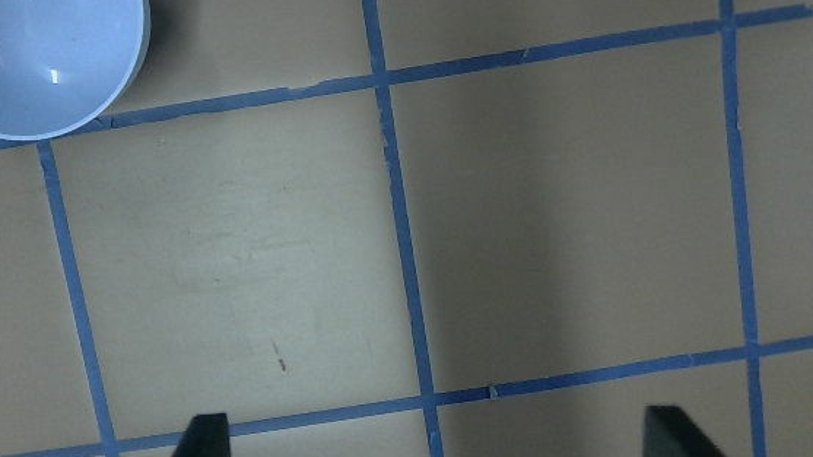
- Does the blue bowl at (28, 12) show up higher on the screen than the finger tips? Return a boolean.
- True.
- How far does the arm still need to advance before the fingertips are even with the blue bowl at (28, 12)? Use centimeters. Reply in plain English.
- The approach-axis offset between the TCP and the blue bowl at (28, 12) is 30.6 cm.
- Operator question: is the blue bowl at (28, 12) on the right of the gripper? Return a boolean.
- False
